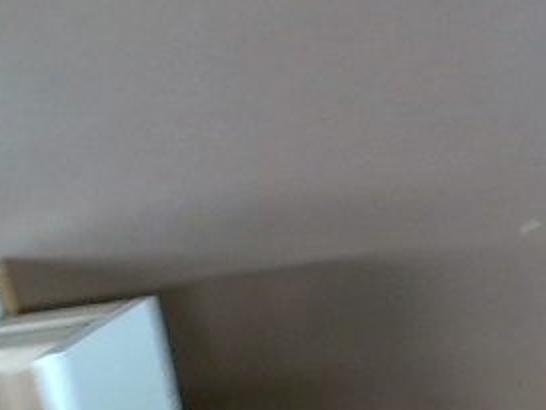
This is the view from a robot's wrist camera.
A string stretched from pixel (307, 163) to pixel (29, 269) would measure 18.2 centimeters.
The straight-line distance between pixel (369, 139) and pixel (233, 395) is 17.1 centimeters.
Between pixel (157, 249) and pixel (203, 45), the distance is 11.7 centimeters.
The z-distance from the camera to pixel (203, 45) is 43.9 centimeters.
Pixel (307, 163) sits 43.1 centimeters from the camera.
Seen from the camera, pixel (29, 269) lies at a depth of 48.8 centimeters.
